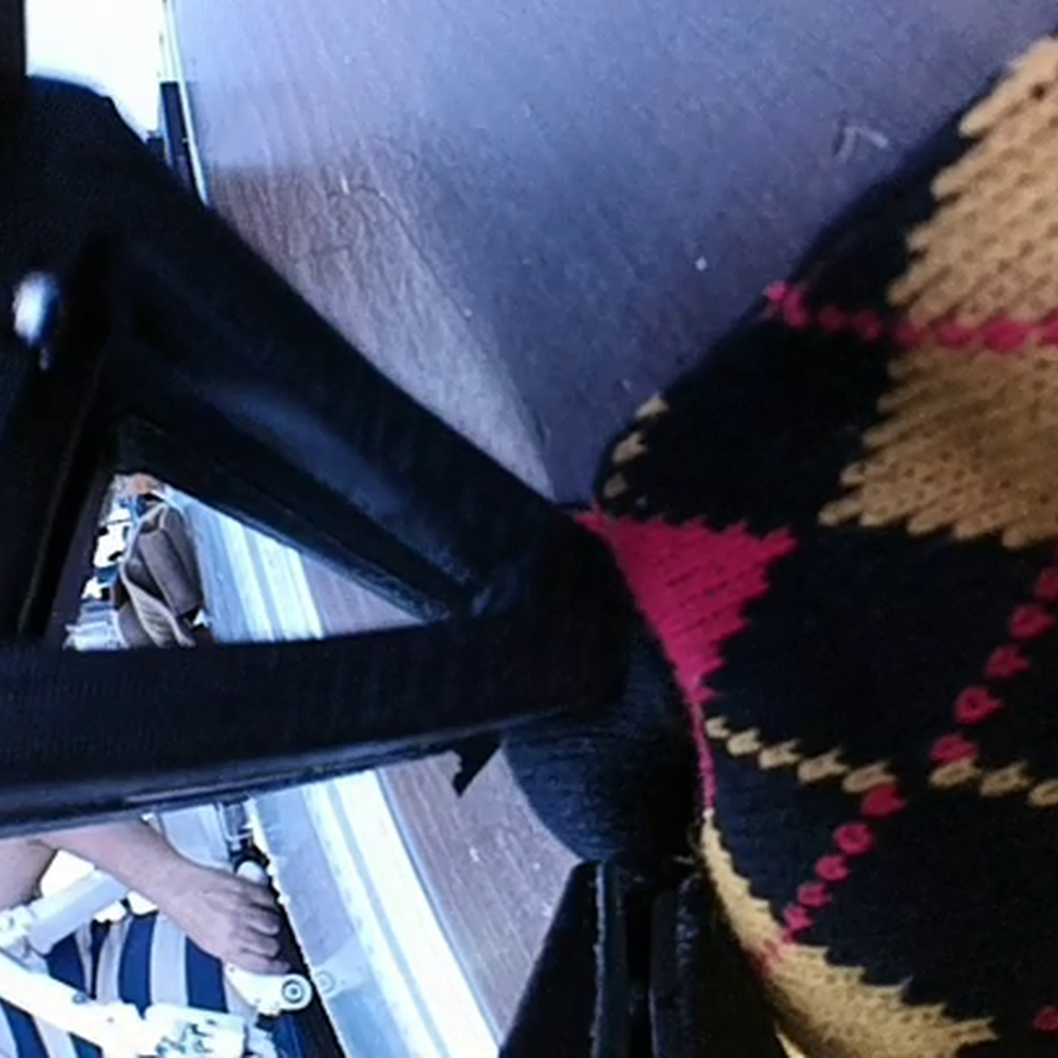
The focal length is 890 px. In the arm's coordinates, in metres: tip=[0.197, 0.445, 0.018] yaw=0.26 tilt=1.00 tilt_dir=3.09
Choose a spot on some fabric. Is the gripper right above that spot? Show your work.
Fabric: at (1030, 547)
Going straight down, the gripper lands at: (669, 889)
Offset right in the picture ≈ 0.042 m
Offset up in the picture ≈ 0.052 m
Picture right, in the arm's axes = (cos(yaw), sin(yaw)) = (cos(0.26), sin(0.26)) = (0.966, 0.257)
Picture up, in the arm's axes = (-sin(yaw), cos(yaw)) = (-0.257, 0.966)
Move = offset right * picture right + offset up * picture up = 0.042 * (0.966, 0.257) + 0.052 * (-0.257, 0.966) = (0.027, 0.061) m
Target = tip + move = (0.197, 0.445) + (0.027, 0.061) = (0.224, 0.506) m
Length of the move = sqrt(0.027^2 + 0.061^2) = 0.067 m
Lined up (within 0.02 m)? 0.067 >= 0.02, so no
